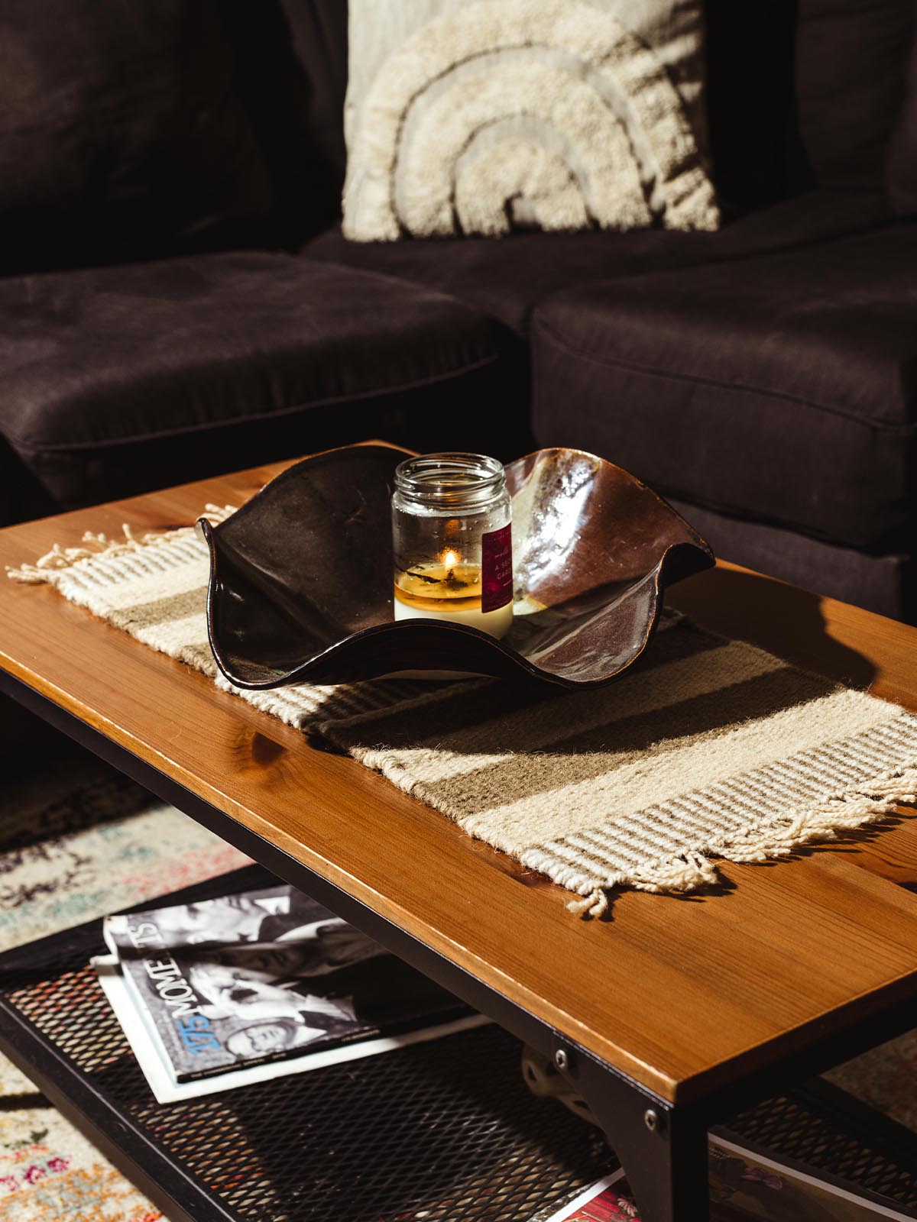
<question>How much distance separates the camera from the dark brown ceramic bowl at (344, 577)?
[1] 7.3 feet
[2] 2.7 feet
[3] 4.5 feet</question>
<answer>3</answer>
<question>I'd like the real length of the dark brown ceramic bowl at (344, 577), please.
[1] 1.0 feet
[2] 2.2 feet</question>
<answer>1</answer>
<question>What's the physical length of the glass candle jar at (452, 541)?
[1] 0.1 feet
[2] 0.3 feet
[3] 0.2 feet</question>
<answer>2</answer>
